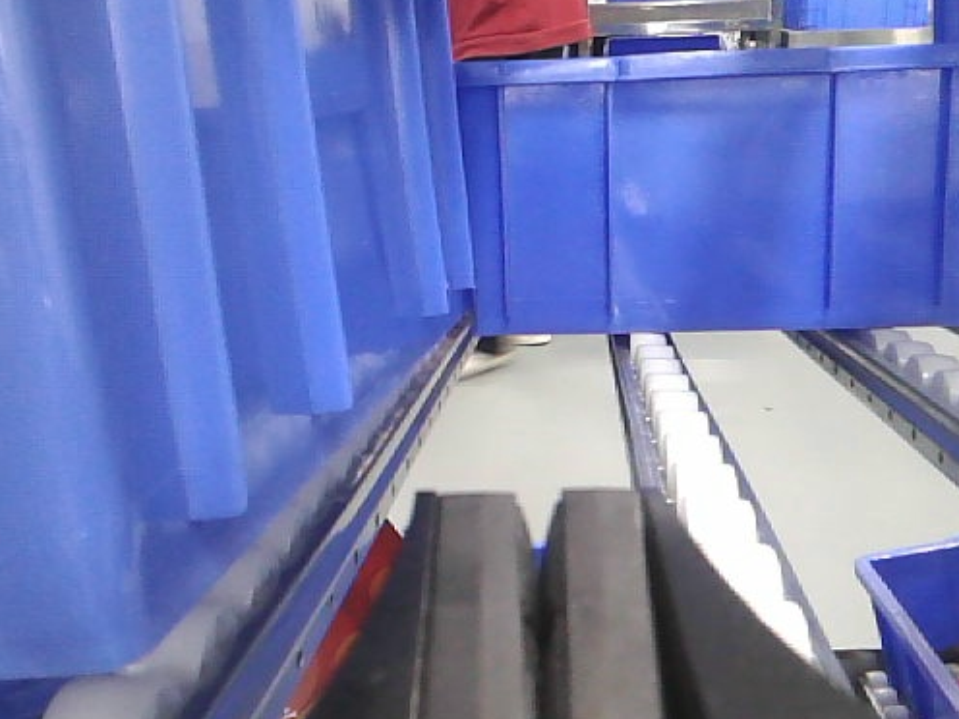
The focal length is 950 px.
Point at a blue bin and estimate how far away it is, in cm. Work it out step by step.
Pixel: (764, 190)
Opposite edges: (738, 53), (745, 327)
Span in pixels = sqrt((745 - 738)**2 + (327 - 53)**2) = 274 px
True span ~ 16.5 cm
Distance from the camera = focal length * true span / span in pixels = 950 * 16.5 / 274 = 57.2 cm
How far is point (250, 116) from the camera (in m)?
0.257
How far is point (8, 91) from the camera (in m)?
0.167
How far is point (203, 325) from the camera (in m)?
0.209
